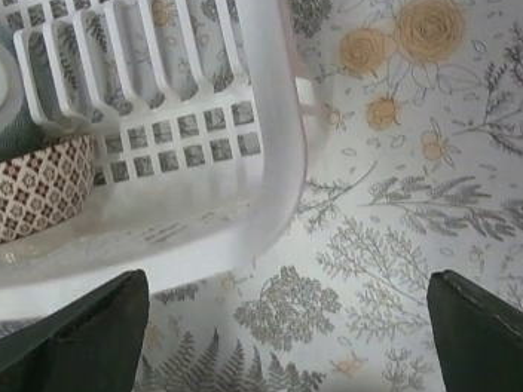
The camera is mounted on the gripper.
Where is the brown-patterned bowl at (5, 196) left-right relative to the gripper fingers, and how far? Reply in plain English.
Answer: The TCP must translate sideways to align with the brown-patterned bowl at (5, 196), by 0.159 m to the left.
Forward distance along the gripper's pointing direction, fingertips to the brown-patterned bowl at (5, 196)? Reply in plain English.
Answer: The axial distance from the jaws to the brown-patterned bowl at (5, 196) is 0.128 m.
